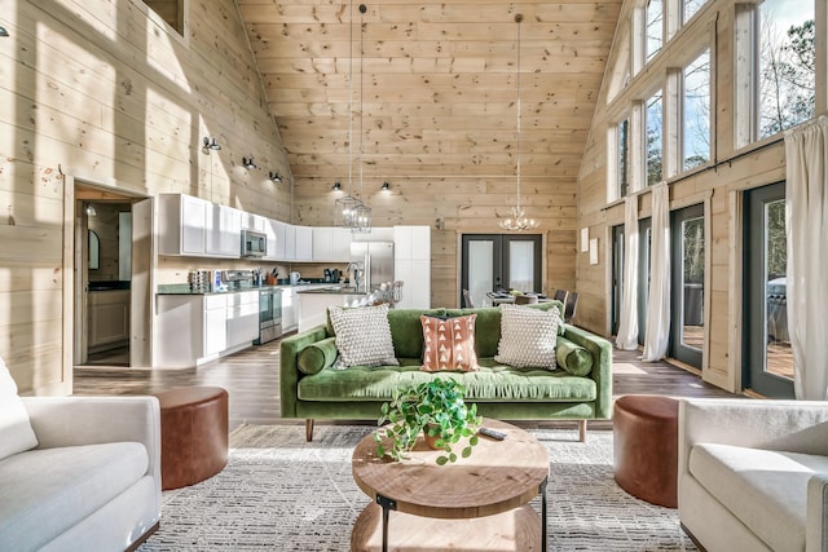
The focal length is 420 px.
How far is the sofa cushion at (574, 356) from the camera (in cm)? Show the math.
Endpoints: (558, 337), (588, 375)
Actual size ≈ 32.8 cm
Size in pixels = sqrt((588 - 558)^2 + (375 - 337)^2) = 48 px
Depth = focal length * actual size / size in pixels = 420 * 32.8 / 48 = 287.0 cm
